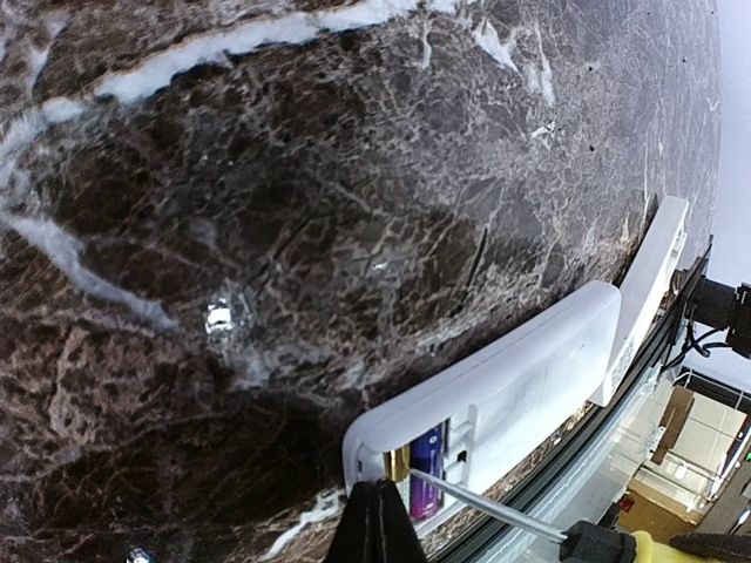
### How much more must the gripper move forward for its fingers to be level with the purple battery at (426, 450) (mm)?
About 8 mm

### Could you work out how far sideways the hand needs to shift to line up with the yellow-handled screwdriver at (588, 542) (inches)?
2.1 in right

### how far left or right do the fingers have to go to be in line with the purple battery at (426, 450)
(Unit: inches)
0.5 in right

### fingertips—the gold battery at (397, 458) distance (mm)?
About 14 mm

